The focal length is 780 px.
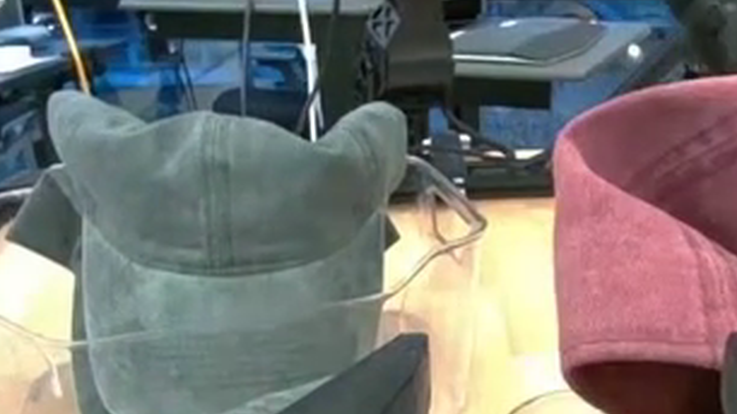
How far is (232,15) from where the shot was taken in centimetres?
123.0

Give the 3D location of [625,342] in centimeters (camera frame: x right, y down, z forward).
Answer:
(5.4, 2.9, 15.7)

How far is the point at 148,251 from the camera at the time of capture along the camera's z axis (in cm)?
42.1

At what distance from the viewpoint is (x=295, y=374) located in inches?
16.25

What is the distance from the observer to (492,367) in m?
0.47

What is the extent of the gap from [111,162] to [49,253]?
0.293 feet

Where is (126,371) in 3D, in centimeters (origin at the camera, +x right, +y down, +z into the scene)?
(-11.6, 8.2, 40.9)

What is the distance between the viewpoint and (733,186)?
20.0 cm

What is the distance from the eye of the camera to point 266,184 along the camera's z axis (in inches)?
16.91

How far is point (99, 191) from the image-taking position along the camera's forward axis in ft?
1.38

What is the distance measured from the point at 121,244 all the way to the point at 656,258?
320mm

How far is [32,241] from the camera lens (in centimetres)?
46.8

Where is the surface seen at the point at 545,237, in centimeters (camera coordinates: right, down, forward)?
(15.7, 2.6, 67.2)

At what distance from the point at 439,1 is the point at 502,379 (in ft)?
1.09

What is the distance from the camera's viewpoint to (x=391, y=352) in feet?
0.31
